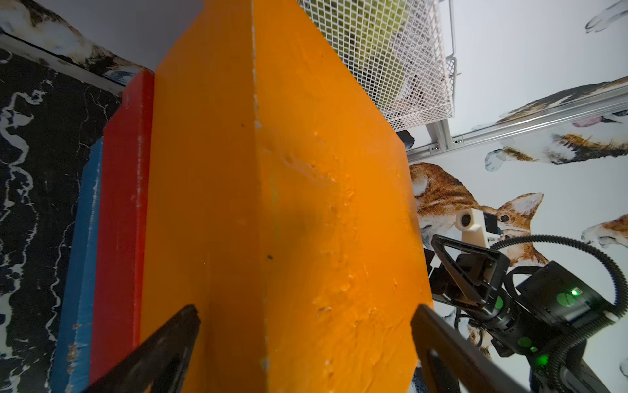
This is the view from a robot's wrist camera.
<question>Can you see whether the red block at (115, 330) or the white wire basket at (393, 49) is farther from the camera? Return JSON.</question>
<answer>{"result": "white wire basket"}</answer>
